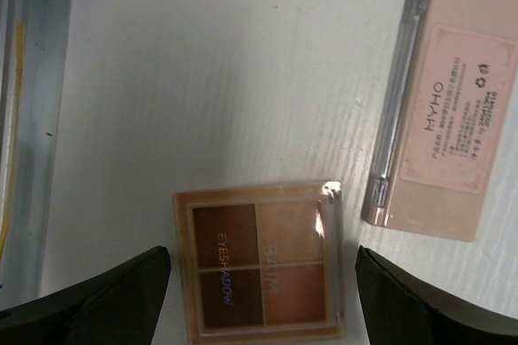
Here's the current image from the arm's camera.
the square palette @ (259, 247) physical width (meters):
0.069
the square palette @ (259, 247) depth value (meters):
0.149
